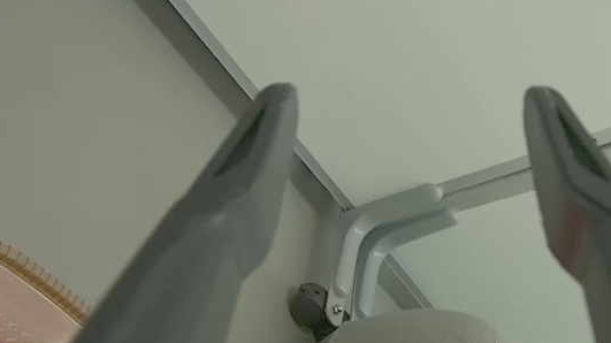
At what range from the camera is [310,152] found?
912 millimetres

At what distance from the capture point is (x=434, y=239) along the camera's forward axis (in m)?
1.020

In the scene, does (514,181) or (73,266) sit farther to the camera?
(514,181)

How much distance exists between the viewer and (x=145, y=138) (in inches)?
29.41

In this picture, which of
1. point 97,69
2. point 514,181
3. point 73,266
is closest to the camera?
point 73,266

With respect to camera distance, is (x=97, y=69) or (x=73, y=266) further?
(x=97, y=69)

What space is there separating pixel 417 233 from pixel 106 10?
0.598 m

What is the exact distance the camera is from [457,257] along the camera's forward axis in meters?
1.041

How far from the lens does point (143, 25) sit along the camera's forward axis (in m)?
0.796

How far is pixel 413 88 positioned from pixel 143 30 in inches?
15.10

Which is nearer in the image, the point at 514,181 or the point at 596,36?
the point at 596,36

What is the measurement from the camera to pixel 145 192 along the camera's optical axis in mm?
726

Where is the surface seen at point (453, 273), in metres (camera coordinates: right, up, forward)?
(0.281, -0.192, 1.076)

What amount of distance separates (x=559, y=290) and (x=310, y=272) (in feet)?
1.598

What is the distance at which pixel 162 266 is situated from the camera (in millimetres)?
75

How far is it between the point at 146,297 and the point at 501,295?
1.123m

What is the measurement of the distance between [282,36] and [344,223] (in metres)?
0.361

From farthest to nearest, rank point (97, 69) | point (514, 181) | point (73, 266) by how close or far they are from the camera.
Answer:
point (514, 181)
point (97, 69)
point (73, 266)

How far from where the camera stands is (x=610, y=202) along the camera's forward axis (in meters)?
0.075

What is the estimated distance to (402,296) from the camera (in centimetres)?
114.5

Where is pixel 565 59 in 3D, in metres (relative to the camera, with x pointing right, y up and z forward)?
(0.352, 0.148, 0.712)

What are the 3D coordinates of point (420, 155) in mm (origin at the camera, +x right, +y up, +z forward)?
(182, 23, 883)

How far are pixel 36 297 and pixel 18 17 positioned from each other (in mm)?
345
